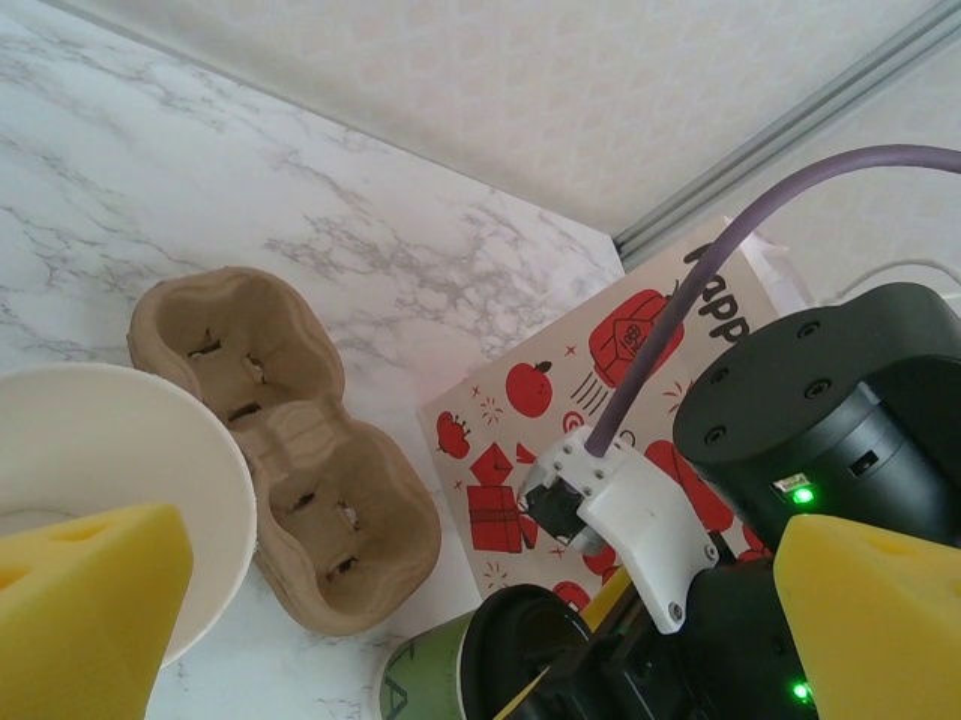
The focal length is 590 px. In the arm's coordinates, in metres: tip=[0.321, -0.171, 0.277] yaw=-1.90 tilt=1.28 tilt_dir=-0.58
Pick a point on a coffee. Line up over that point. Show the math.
Coffee: at (428, 675)
Going straight down, the gripper lands at: (87, 706)
Error right in the picture ≈ 0.134 m
Error up in the picture ≈ 0.022 m
Picture right, in the arm's axes = (cos(yaw), sin(yaw)) = (cos(-1.90), sin(-1.90)) = (-0.323, -0.946)
Picture up, in the arm's axes = (-sin(yaw), cos(yaw)) = (0.946, -0.323)
Move = error right × picture right + error up × picture up = 0.134 × (-0.323, -0.946) + 0.022 × (0.946, -0.323) = (-0.022, -0.134) m
Target = tip + move = (0.321, -0.171) + (-0.022, -0.134) = (0.299, -0.305) m
Distance to move = √((-0.022)² + (-0.134)²) = 0.136 m
Lined up before moving (within 0.02 m)? 0.136 ≥ 0.02, so no
